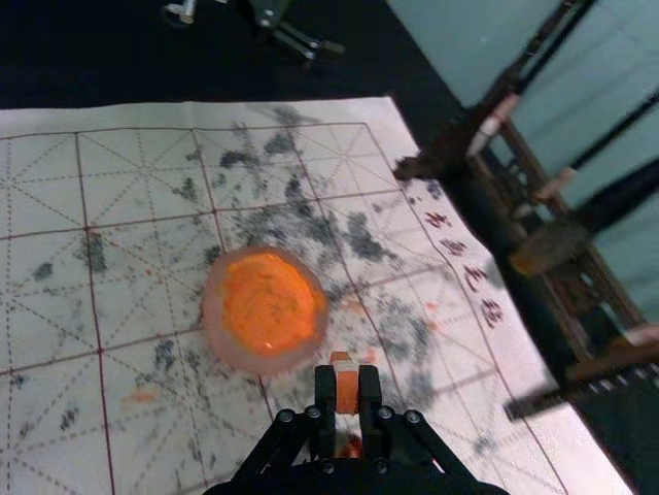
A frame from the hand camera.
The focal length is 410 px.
| camera range to the point at (197, 37) | 46.3 cm |
| farther from camera (the point at (105, 301) vs the point at (593, 176)) | The point at (593, 176) |
| nearest pick (the point at (655, 394), the point at (125, 284)) | The point at (125, 284) |
| est. distance the point at (593, 176) to the point at (441, 186) | 14.9 cm |
| the point at (566, 120) depth estimate | 42.2 cm |
| the point at (441, 186) depth value | 44.5 cm |
| the point at (566, 120) to the point at (197, 37) dist | 41.7 cm |
